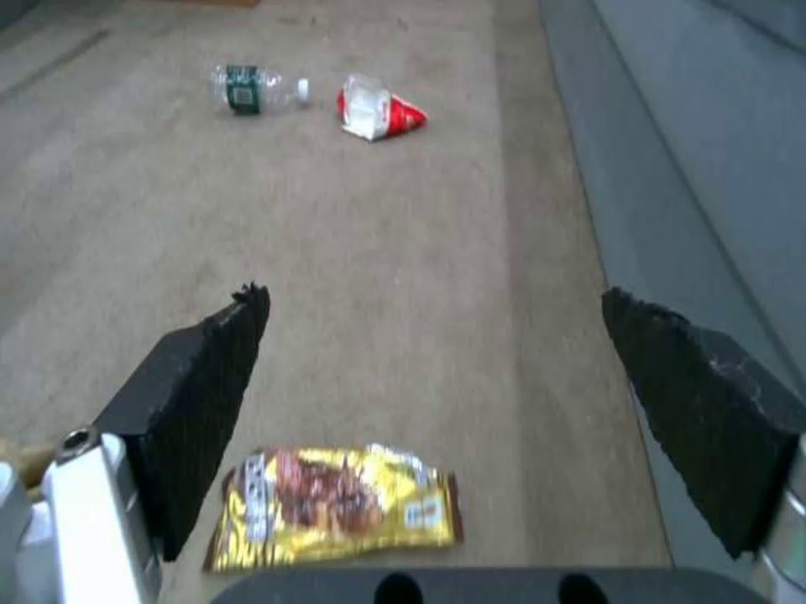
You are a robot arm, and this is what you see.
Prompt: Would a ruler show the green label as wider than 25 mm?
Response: yes

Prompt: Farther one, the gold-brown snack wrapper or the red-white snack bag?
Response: the red-white snack bag

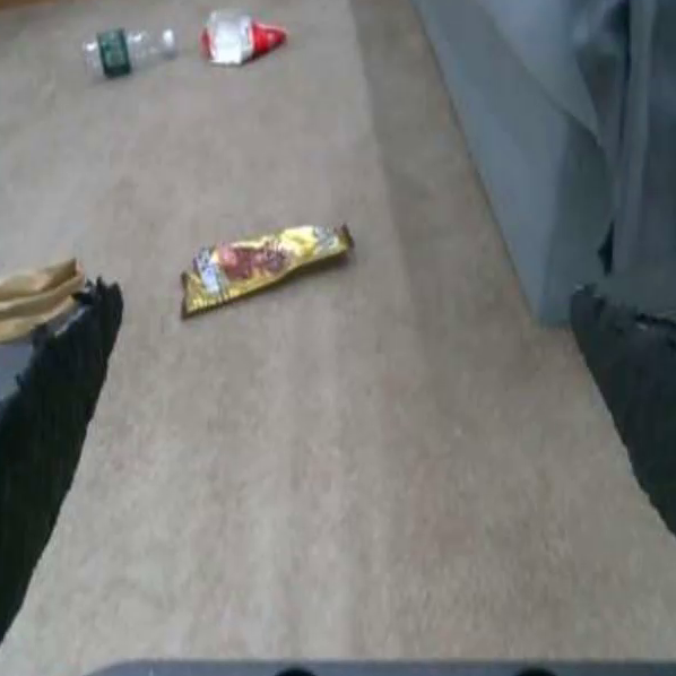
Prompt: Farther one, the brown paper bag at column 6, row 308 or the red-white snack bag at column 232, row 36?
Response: the red-white snack bag

